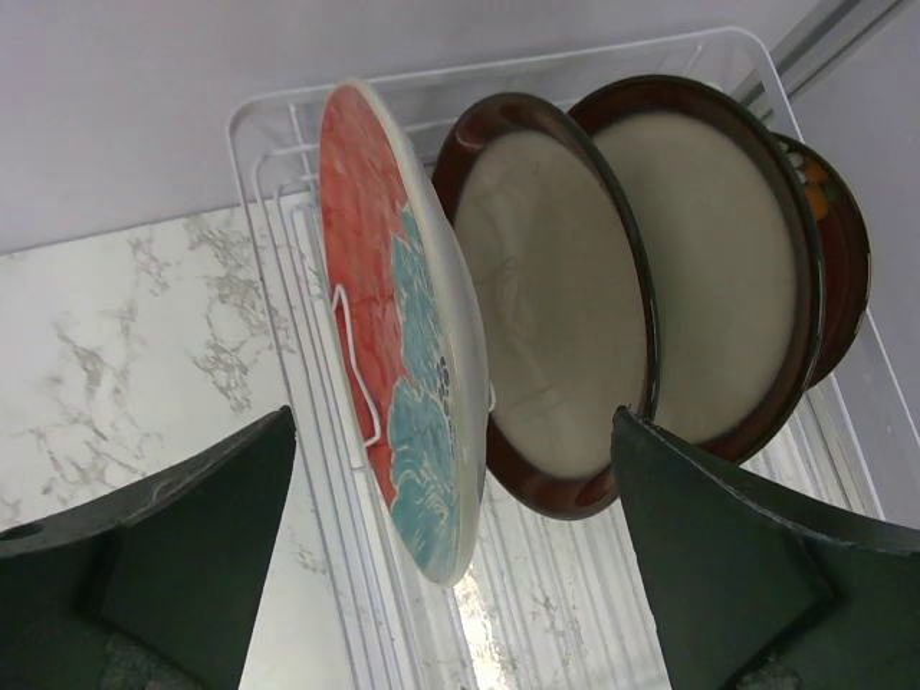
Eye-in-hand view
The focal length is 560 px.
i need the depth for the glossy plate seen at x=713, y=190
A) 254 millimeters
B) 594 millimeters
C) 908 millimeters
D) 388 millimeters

A

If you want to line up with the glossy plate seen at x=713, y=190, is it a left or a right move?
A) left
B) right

B

